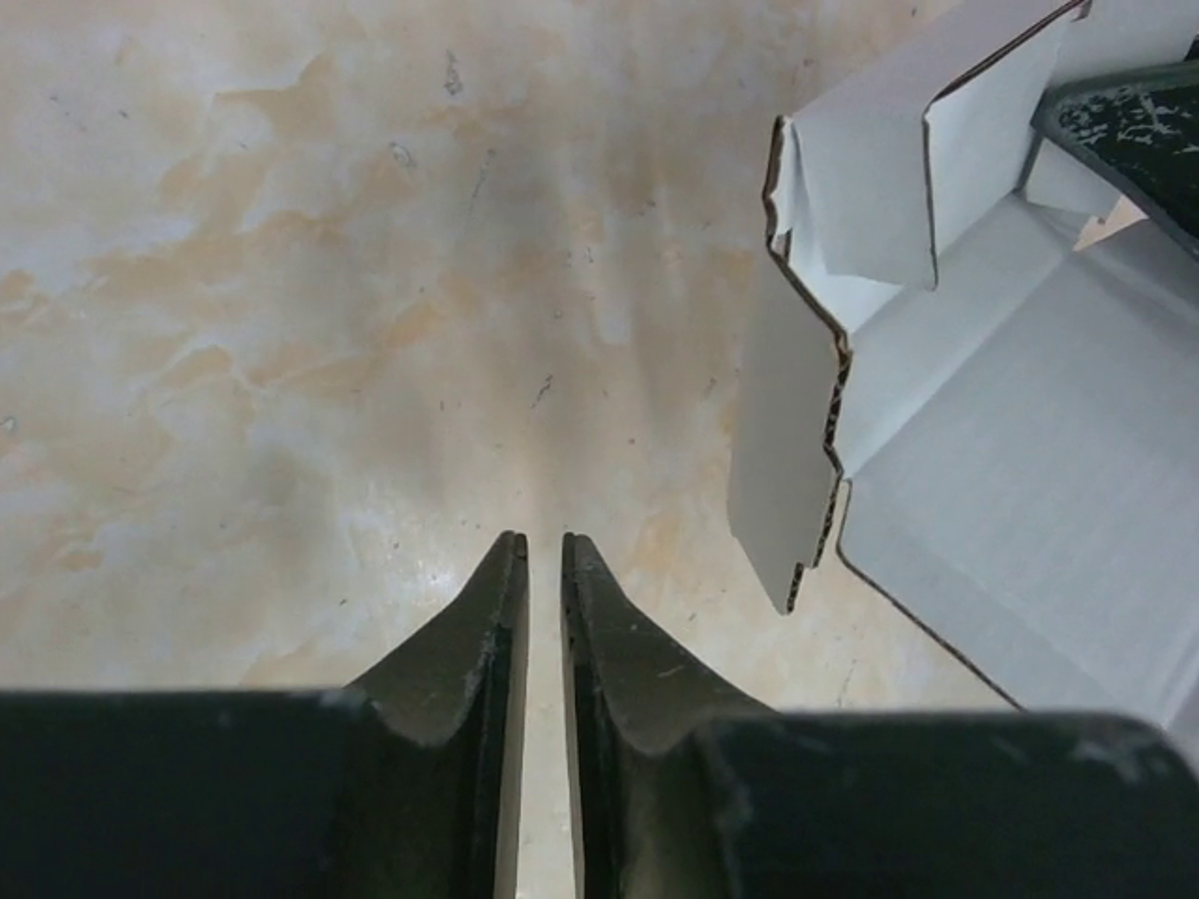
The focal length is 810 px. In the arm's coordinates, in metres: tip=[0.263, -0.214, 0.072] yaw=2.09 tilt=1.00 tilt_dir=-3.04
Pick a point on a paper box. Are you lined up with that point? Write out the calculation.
Paper box: pixel (1063, 416)
Spot straight below the gripper: (416, 530)
Offset right in the picture: about 0.132 m
Offset up in the picture: about 0.028 m
Picture right, in the arm's axes = (cos(yaw), sin(yaw)) = (cos(2.09), sin(2.09)) = (-0.496, 0.868)
Picture up, in the arm's axes = (-sin(yaw), cos(yaw)) = (-0.868, -0.496)
Move = offset right * picture right + offset up * picture up = 0.132 * (-0.496, 0.868) + 0.028 * (-0.868, -0.496) = (-0.090, 0.101) m
Target = tip + move = (0.263, -0.214) + (-0.090, 0.101) = (0.173, -0.113) m
Length of the move = sqrt((-0.090)^2 + 0.101^2) = 0.135 m
Lined up (within 0.02 m)? 0.135 >= 0.02, so no
